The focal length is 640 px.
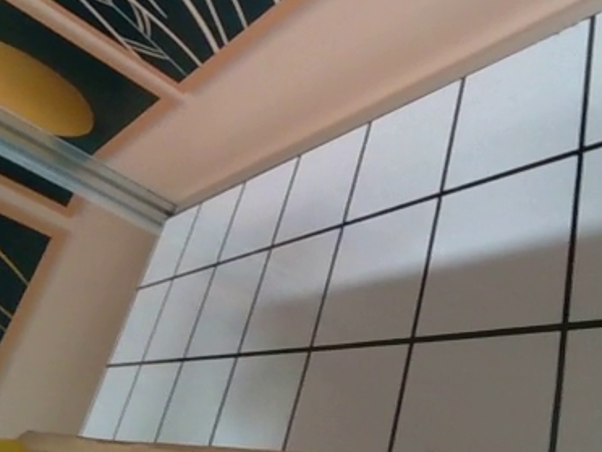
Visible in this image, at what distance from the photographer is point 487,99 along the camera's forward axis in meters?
0.419

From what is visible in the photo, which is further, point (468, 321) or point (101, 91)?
point (101, 91)

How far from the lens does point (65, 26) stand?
1.995ft

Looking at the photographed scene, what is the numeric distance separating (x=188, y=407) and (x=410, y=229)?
265 mm

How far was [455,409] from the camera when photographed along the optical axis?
32.2 cm

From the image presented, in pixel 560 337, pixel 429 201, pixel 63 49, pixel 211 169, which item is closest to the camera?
pixel 560 337

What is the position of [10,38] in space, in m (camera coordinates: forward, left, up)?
(0.650, 0.289, 0.187)

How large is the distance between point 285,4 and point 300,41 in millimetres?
39

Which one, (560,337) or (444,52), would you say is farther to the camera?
(444,52)

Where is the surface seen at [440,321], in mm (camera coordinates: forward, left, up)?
(359, -80, -54)

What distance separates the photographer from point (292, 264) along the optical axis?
0.525 metres

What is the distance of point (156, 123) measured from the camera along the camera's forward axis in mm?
718

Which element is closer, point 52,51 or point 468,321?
point 468,321

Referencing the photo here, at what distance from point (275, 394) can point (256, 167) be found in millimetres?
290

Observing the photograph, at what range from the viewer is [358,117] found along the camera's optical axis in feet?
1.814

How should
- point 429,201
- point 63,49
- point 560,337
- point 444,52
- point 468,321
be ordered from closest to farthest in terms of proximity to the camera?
point 560,337 → point 468,321 → point 429,201 → point 444,52 → point 63,49

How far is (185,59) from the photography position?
23.59 inches

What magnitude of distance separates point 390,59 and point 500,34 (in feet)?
0.311

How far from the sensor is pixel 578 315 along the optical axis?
0.951ft

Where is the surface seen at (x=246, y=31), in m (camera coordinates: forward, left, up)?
(0.542, 0.045, 0.163)

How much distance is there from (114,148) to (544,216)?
595mm

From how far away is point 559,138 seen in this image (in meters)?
0.350

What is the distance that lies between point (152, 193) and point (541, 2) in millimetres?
597
